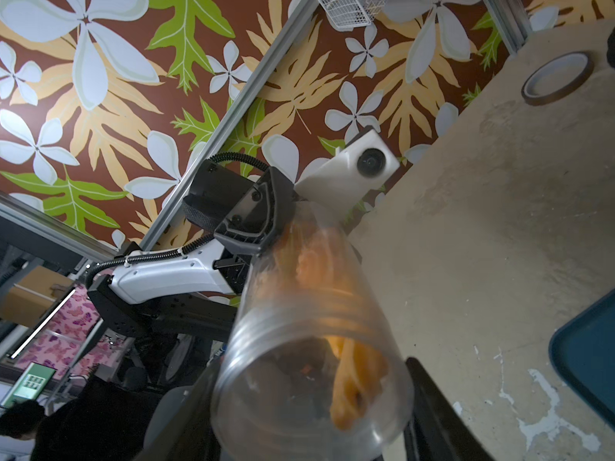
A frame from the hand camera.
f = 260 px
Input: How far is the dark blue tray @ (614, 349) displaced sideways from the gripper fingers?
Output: Approximately 29.9 cm right.
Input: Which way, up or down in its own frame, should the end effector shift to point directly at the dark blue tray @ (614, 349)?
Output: It's down in the gripper's frame.
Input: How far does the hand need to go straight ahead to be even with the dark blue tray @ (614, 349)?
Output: Approximately 11.7 cm.
